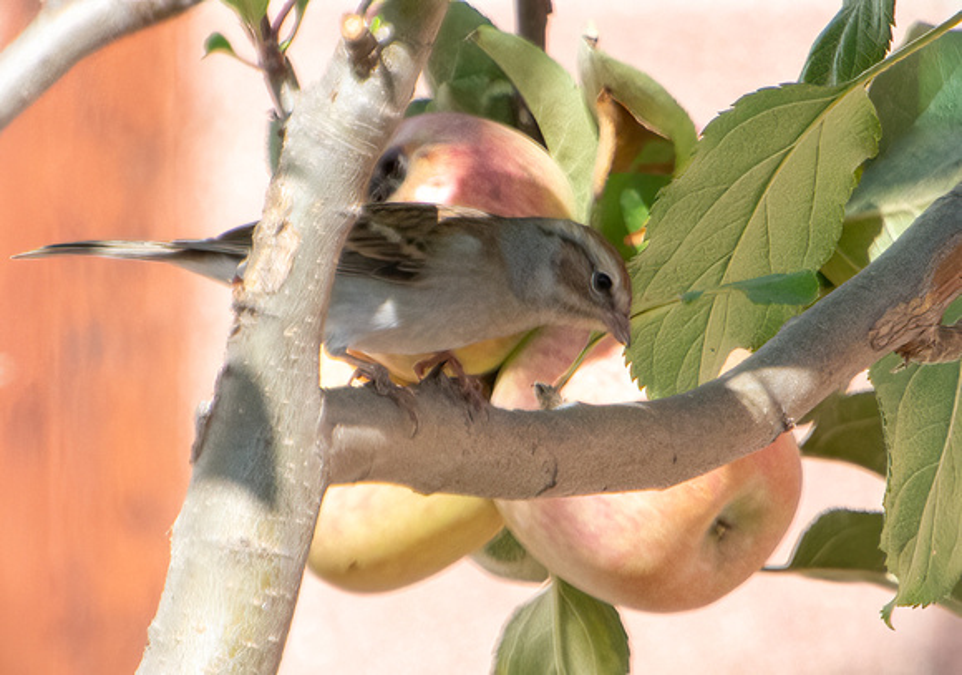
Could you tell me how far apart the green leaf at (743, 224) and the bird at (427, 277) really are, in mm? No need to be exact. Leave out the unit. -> 87
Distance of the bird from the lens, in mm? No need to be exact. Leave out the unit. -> 385
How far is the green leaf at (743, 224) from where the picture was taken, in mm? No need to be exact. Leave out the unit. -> 325
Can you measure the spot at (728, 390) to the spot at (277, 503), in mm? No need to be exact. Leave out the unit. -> 88
